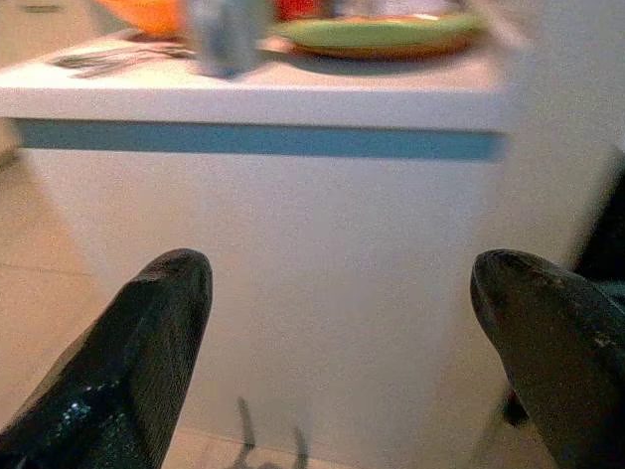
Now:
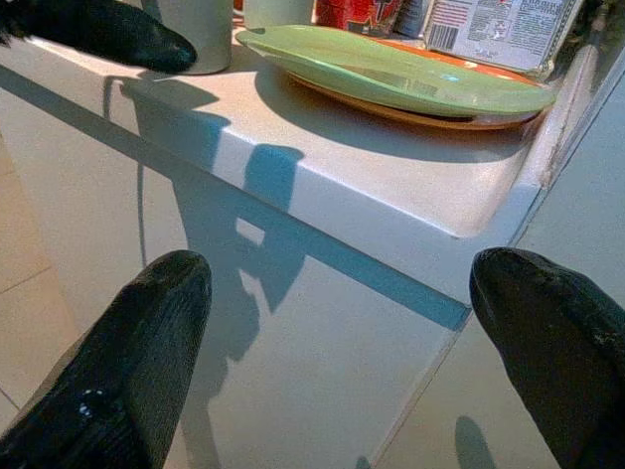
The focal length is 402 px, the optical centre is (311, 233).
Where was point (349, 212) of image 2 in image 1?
[409, 103]
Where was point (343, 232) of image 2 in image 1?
[407, 118]
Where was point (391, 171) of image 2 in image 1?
[416, 77]
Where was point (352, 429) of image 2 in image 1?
[430, 273]
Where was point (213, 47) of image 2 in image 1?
[247, 50]
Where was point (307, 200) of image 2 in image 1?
[378, 109]
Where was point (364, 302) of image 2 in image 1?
[423, 165]
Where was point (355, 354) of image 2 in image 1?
[422, 209]
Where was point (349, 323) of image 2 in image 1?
[415, 187]
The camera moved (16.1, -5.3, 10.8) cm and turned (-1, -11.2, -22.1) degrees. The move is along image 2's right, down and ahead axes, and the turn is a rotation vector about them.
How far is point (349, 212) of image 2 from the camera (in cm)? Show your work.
Same point in image 1: (409, 103)
Lens distortion: small
With the camera's turn undone = (409, 103) rotated by (1, 11.2, 22.1) degrees = (545, 151)
Shift in x = 545 - 349 = 196 px
Pixels from centre = 545 - 311 = 234 px
Depth = (focal length × move right - pixels from centre × move ahead) / shift = (402 × 16.1 - 234 × 10.8) / 196 = (6472.2 - 2527.2) / 196 = 3945 / 196 = 20.1 cm
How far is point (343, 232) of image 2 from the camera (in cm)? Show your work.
Same point in image 1: (407, 118)
Lens distortion: small
With the camera's turn undone = (407, 118) rotated by (1, 11.2, 22.1) degrees = (536, 165)
Shift in x = 536 - 343 = 193 px
Pixels from centre = 536 - 311 = 225 px
Depth = (focal length × move right - pixels from centre × move ahead) / shift = (402 × 16.1 - 225 × 10.8) / 193 = (6472.2 - 2430) / 193 = 4042.2 / 193 = 20.9 cm
